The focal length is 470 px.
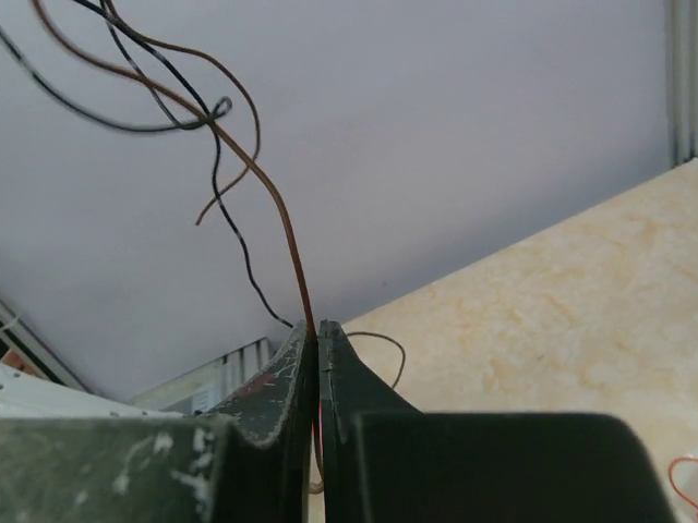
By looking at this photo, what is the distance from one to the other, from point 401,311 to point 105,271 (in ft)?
1.399

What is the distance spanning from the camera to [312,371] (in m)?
0.103

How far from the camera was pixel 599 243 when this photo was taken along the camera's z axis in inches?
25.64

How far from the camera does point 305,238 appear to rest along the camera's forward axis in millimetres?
695

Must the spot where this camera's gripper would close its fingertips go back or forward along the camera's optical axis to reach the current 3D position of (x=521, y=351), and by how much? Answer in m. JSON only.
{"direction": "forward", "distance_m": 0.408}

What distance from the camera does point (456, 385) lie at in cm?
55.3

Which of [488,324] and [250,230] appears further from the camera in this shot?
[250,230]

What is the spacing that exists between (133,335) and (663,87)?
879 millimetres

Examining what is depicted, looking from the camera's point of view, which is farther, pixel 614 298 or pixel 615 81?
pixel 615 81

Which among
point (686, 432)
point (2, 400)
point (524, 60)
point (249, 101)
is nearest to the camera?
point (2, 400)

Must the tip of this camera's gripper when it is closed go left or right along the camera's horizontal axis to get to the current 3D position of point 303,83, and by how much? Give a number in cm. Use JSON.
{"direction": "left", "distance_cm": 4.9}

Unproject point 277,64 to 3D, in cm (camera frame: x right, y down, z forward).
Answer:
(-8.8, -24.2, 57.6)

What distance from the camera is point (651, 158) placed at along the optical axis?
0.763m

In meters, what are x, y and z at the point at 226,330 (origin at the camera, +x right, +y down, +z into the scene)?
(-0.195, 0.110, 0.741)

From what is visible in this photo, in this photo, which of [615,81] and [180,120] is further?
[615,81]

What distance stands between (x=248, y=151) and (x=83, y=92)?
0.662ft

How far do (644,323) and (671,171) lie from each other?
320 millimetres

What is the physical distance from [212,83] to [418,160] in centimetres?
29.6

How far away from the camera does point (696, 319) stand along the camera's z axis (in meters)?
0.505

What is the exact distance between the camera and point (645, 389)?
1.531ft

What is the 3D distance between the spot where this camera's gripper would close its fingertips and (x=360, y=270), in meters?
0.593

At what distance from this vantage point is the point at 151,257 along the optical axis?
654mm

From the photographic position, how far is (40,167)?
1.853ft

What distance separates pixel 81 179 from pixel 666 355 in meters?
0.699

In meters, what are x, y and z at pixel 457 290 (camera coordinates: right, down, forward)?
(0.155, 0.042, 0.685)

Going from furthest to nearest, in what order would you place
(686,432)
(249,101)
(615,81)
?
(615,81)
(249,101)
(686,432)

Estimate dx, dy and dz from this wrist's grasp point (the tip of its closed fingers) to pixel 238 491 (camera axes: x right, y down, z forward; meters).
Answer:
(0.001, -0.004, -0.113)
